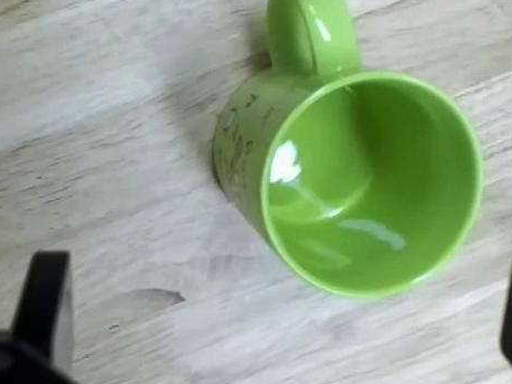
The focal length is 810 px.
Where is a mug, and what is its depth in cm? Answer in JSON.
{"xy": [370, 194], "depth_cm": 38.1}
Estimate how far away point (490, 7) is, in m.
0.39
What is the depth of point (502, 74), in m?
0.39
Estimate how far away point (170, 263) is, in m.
0.40
